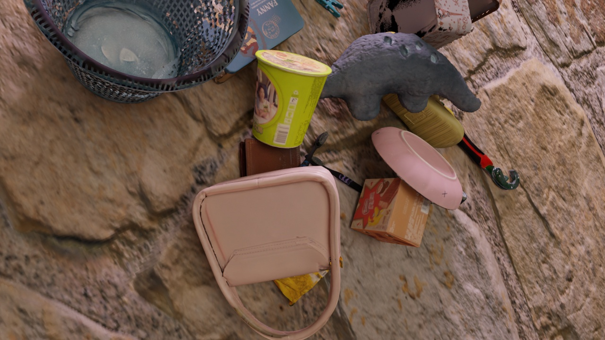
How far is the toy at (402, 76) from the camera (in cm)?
71.3
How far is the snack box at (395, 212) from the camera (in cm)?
73.1
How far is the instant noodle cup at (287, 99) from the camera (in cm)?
64.6
